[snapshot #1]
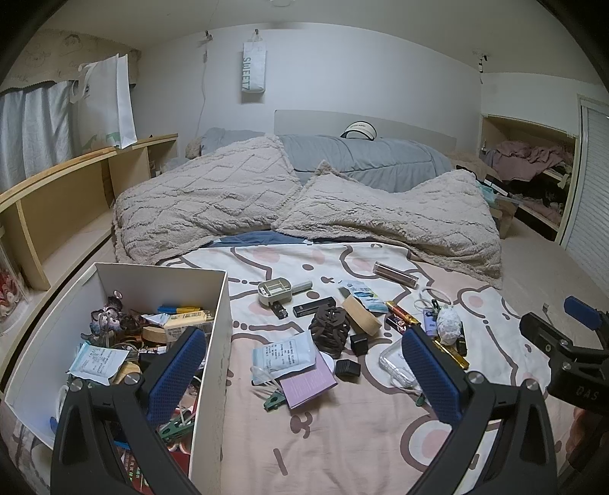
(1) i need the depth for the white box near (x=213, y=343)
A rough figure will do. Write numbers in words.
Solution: Twenty-three centimetres.
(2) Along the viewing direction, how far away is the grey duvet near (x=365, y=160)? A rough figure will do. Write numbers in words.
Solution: Ninety centimetres.
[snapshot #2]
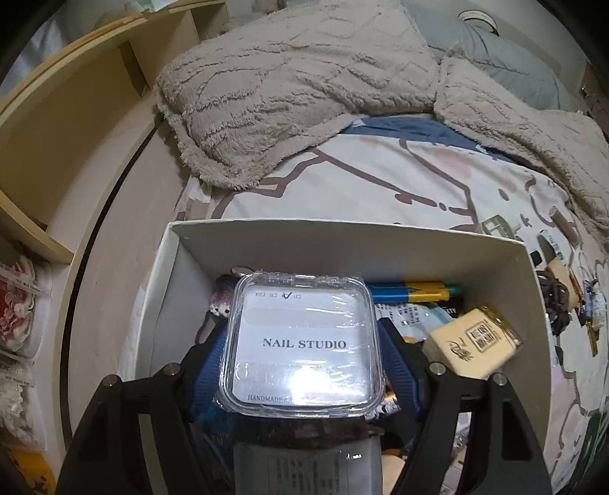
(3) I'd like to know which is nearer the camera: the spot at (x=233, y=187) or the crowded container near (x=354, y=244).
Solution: The crowded container near (x=354, y=244).
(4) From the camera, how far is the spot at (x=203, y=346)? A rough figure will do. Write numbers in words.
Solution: Nine centimetres.
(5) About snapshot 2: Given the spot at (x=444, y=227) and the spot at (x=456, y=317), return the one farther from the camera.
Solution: The spot at (x=444, y=227).
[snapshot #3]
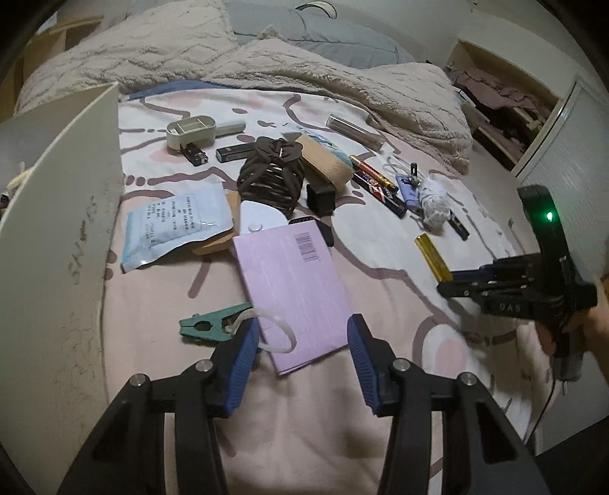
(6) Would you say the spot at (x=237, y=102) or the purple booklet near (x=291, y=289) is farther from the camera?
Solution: The spot at (x=237, y=102).
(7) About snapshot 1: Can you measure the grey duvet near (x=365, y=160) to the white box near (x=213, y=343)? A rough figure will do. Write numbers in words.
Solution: Ninety-two centimetres.
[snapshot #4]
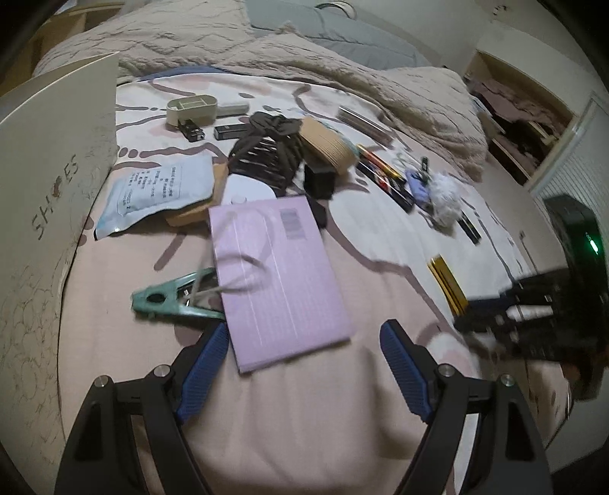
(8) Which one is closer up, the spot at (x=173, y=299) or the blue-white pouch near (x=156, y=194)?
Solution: The spot at (x=173, y=299).
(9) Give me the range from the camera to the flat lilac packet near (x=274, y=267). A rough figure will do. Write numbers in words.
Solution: Thirteen centimetres.
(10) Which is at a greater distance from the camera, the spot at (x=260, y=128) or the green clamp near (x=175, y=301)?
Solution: The spot at (x=260, y=128).
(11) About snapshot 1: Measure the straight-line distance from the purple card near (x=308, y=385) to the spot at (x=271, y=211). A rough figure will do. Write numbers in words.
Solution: Fifty-six centimetres.
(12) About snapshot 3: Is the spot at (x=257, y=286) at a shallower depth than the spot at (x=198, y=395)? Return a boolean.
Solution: False
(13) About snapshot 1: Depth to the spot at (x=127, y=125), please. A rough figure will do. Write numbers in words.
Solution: Fifty-six centimetres.
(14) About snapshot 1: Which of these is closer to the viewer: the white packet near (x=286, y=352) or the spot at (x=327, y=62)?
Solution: The white packet near (x=286, y=352).
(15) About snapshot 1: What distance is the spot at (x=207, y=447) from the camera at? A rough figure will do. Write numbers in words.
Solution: Fifteen centimetres.
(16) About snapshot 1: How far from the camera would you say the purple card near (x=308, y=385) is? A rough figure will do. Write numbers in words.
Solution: Twenty-six centimetres.
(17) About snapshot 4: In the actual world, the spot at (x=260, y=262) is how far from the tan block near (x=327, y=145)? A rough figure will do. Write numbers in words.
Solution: Fourteen centimetres.
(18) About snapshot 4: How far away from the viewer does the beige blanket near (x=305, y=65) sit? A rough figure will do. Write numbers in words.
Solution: Thirty-five centimetres.
